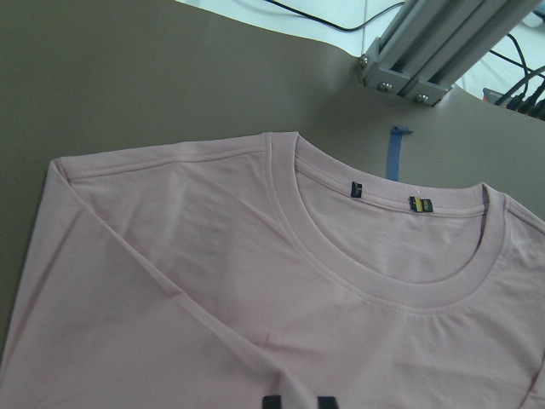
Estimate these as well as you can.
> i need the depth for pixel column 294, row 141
approximately 11.3 in
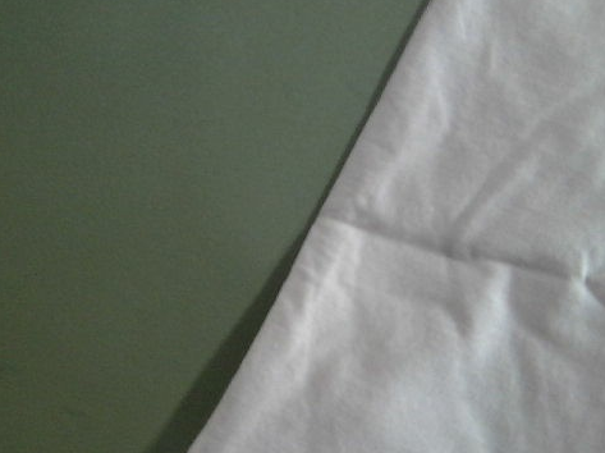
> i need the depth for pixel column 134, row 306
approximately 5.7 in
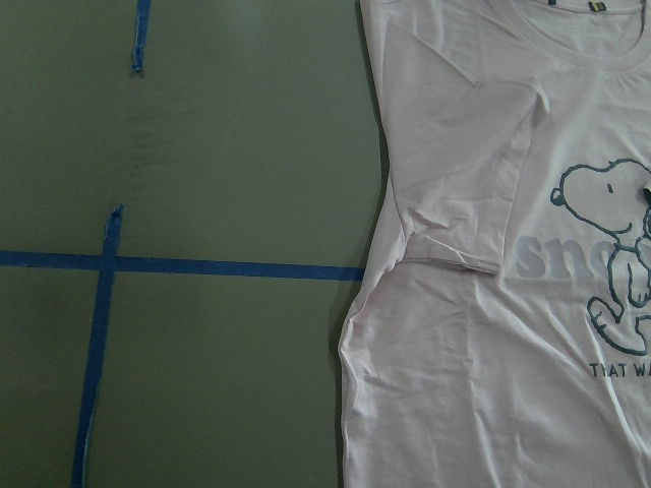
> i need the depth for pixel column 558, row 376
approximately 14.1 in
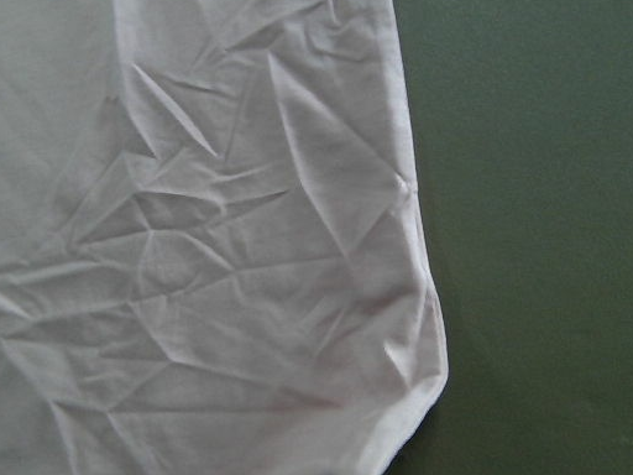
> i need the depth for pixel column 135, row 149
approximately 8.9 in
